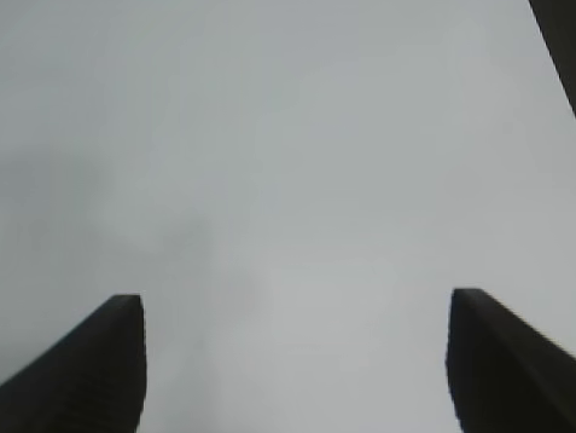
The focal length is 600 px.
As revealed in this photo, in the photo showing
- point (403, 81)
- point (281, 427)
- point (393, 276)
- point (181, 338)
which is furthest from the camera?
point (403, 81)

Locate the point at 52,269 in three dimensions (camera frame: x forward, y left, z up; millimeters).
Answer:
(395, 152, -34)

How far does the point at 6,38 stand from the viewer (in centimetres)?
48.1

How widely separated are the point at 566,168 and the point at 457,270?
4.92 inches

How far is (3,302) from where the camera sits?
1.257 feet

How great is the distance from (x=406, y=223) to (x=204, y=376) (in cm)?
16.9

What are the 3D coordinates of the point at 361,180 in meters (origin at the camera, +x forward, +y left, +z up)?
(0.437, -0.053, 0.026)

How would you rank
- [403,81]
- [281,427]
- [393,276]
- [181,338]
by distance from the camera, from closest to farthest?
[181,338]
[281,427]
[393,276]
[403,81]

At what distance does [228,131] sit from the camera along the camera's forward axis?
1.480ft

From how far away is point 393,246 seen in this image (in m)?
0.414

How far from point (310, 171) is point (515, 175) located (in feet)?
0.490

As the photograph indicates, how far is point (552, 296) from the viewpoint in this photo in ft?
1.322

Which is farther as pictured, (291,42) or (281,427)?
(291,42)

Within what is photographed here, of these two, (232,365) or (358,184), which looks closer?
(232,365)

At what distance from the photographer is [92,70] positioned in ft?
1.545

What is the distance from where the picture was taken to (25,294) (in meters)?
0.386

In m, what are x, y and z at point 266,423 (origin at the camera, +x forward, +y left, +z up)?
(0.359, 0.013, -0.119)

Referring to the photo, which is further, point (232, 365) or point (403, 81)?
point (403, 81)

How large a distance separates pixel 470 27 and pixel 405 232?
0.693 feet

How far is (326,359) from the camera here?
377mm

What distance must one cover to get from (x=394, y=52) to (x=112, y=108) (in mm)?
232

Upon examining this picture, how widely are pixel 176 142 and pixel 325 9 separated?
18.4 cm

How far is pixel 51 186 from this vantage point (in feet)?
1.385
